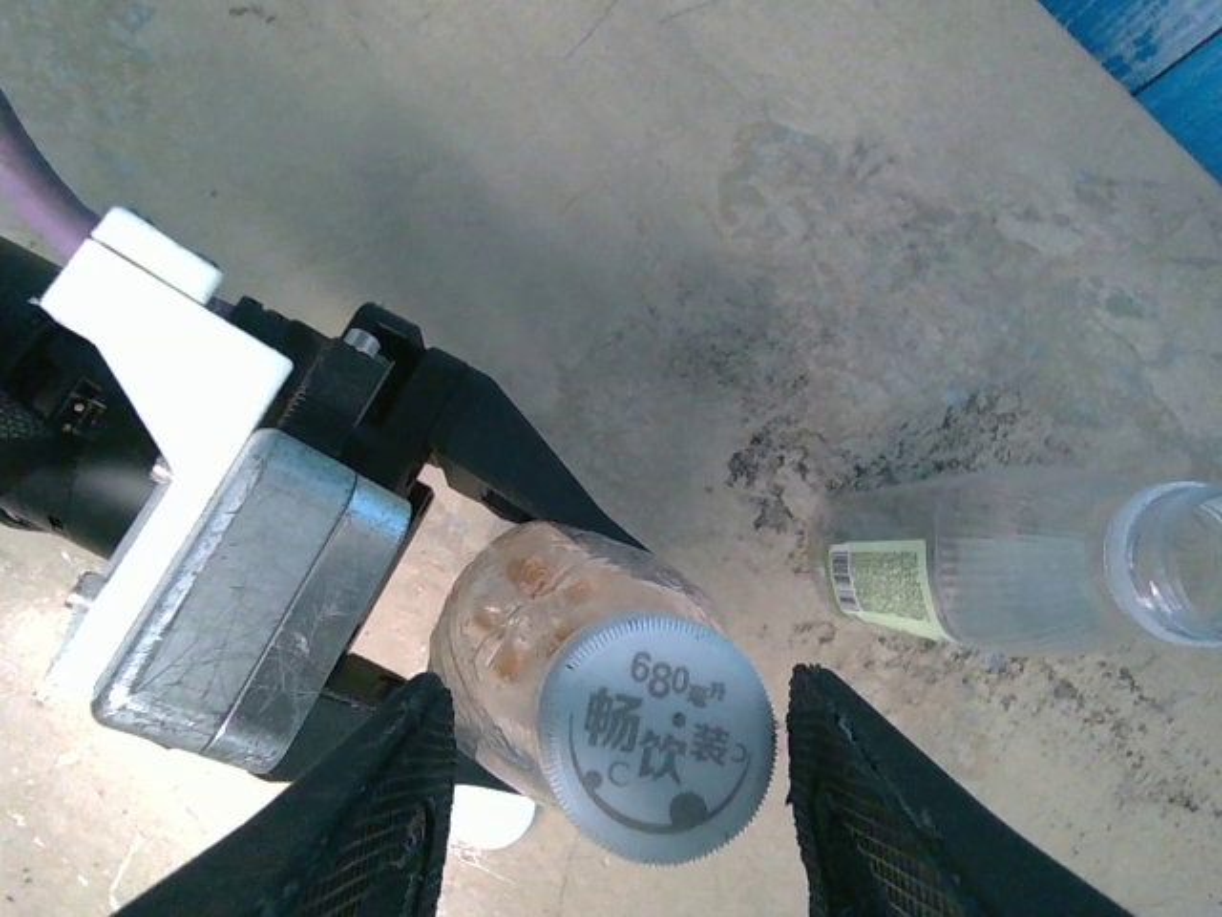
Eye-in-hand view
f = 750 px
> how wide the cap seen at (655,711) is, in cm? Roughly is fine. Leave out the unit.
3
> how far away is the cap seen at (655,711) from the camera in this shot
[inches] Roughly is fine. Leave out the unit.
3
